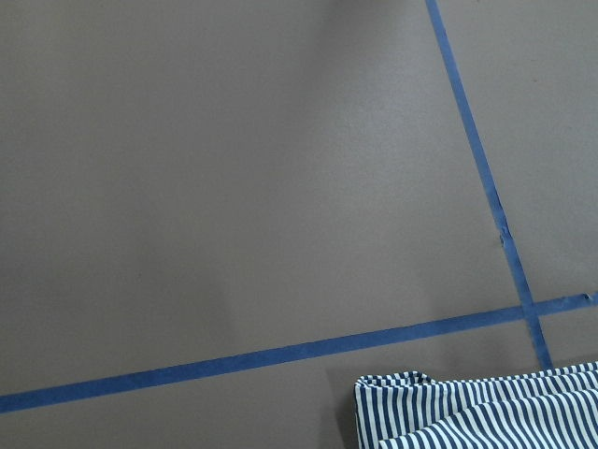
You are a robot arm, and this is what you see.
[request] the depth at the spot at (147, 284) (centimetres)? Round it.
[reply] 29 cm
[request] Depth estimate for the spot at (227, 283), please. Answer in centimetres. Round it.
[reply] 29 cm
[request] Depth estimate for the spot at (551, 196), please. Answer in centimetres. Round it.
[reply] 34 cm
[request] The spot at (335, 405) further away than the spot at (537, 144)?
[reply] Nope
[request] How far is the spot at (580, 181) from where the picture was taken (centimetres)? Round it.
[reply] 35 cm
[request] I'd like the distance from the camera to the spot at (372, 165). Answer in centimetres. Round it.
[reply] 33 cm
